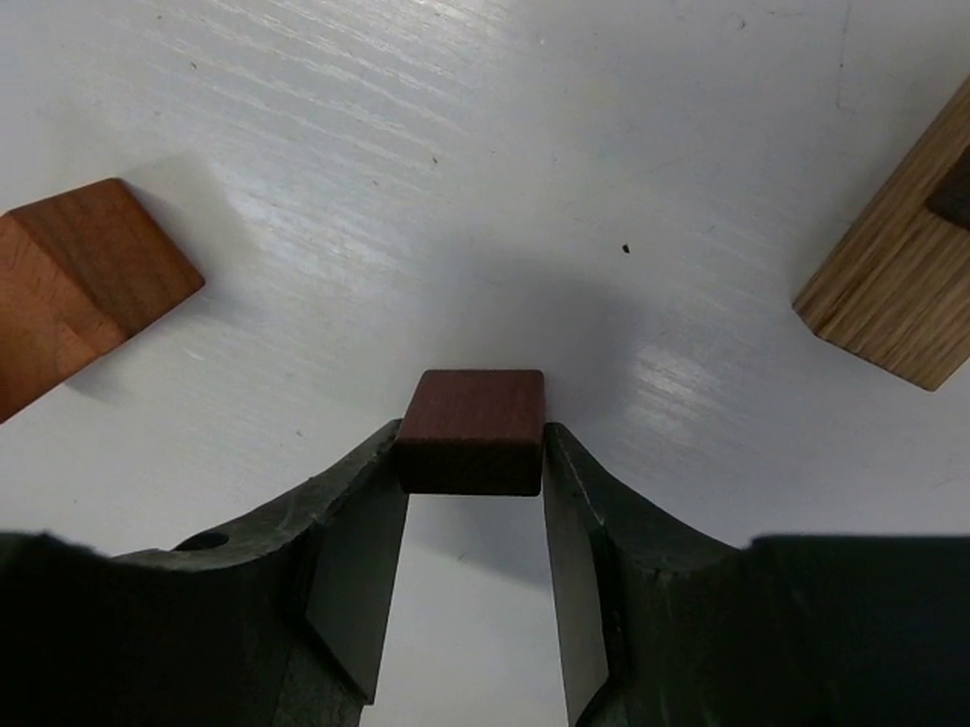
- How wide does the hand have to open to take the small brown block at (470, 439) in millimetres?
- Approx. 29 mm.
